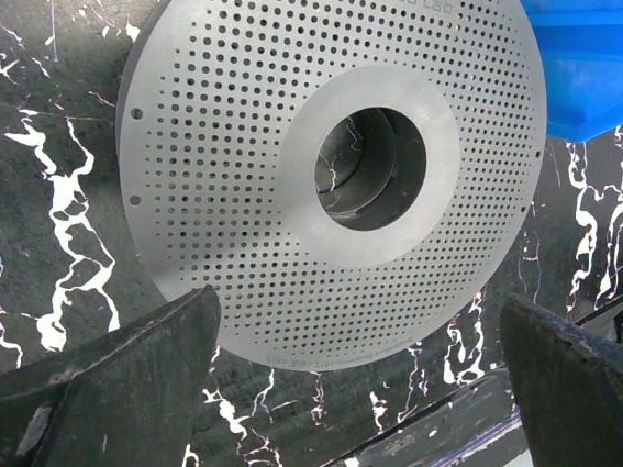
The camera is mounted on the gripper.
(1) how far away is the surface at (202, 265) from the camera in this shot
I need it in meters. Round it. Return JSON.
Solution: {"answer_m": 0.19}
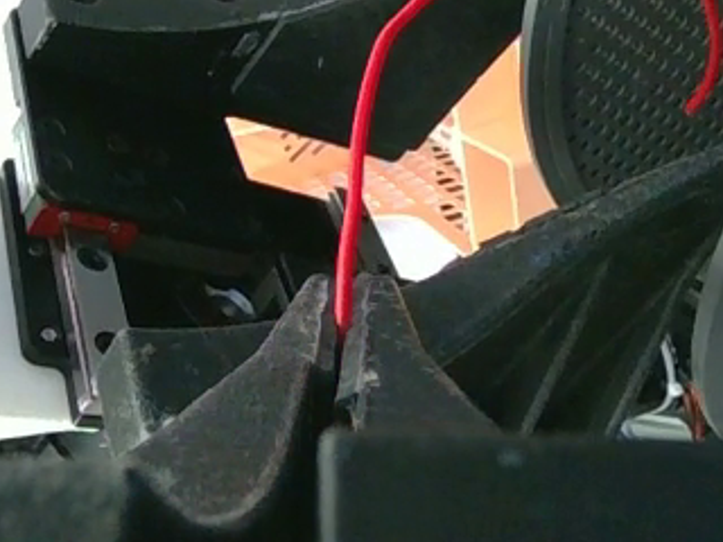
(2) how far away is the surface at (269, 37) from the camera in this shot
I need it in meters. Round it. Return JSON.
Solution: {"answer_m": 0.21}
